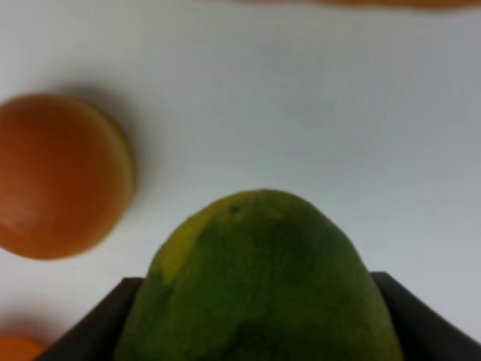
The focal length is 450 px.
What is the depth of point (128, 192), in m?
0.200
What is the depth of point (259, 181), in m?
0.210
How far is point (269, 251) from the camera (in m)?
0.086
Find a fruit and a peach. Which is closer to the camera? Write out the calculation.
Fruit: pixel (258, 286), depth: about 8.2 cm
Peach: pixel (60, 177), depth: about 16.6 cm
Comparison: 8.2 < 16.6
Answer: fruit
